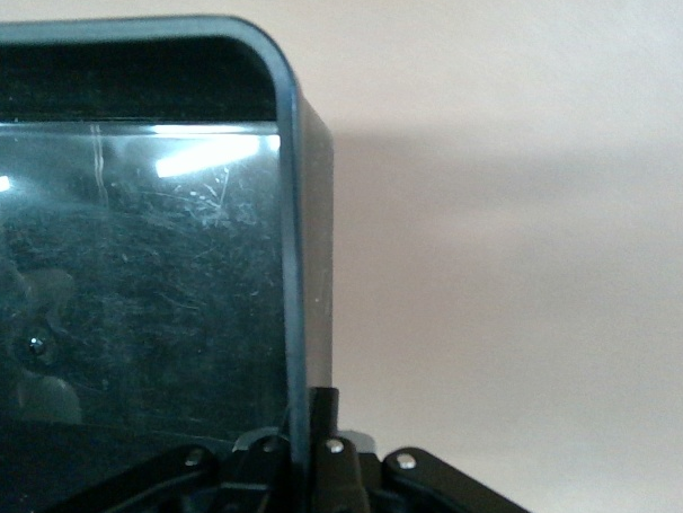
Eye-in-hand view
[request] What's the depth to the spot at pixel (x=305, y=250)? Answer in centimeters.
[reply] Roughly 10.6 cm.
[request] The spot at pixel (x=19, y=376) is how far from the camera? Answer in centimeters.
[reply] Roughly 24.5 cm.
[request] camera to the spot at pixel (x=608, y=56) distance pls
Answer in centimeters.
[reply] Roughly 26.4 cm.
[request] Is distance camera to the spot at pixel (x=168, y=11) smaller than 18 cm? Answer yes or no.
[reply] No.
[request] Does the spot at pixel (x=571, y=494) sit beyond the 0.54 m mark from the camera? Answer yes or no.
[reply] No.
